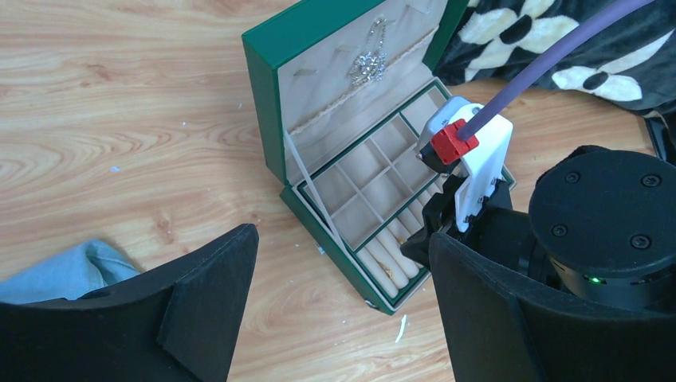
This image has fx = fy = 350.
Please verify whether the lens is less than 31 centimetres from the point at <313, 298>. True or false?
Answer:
false
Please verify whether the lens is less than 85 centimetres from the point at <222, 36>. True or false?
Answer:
true
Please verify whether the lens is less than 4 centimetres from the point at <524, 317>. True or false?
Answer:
false
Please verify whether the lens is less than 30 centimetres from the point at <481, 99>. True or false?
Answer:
false
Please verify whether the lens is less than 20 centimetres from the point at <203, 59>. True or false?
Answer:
false
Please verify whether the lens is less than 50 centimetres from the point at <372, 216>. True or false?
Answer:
true
